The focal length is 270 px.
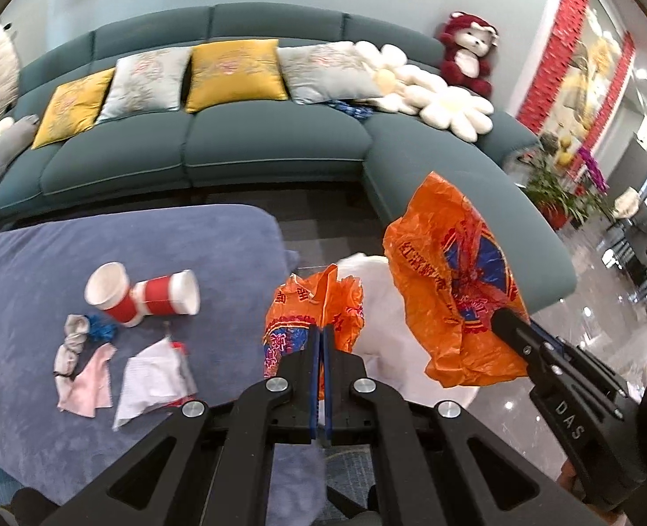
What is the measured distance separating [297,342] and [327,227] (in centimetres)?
106.9

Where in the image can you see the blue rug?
(145,248)

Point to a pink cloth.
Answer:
(85, 380)

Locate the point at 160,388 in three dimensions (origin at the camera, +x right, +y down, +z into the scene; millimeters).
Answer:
(-195, 152, 257)

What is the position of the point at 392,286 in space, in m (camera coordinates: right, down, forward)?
(0.107, 0.036, 0.408)

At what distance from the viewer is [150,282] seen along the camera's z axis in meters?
0.334

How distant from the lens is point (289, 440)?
6.8cm

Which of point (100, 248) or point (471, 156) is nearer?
point (100, 248)

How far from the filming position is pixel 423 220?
0.596 feet

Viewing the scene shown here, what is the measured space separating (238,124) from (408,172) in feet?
2.078

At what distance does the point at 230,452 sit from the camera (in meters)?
0.051

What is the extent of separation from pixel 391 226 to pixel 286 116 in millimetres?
936

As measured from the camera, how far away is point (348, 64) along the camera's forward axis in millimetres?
1012

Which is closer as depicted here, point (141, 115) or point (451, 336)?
point (451, 336)

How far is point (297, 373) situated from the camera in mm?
89

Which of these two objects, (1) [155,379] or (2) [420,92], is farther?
(2) [420,92]

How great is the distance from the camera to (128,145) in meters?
0.741

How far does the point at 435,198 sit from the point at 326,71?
114.2cm

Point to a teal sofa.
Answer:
[233, 151]

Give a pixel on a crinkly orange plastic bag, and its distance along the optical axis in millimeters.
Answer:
[312,314], 135 millimeters

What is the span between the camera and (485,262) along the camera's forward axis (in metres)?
0.156
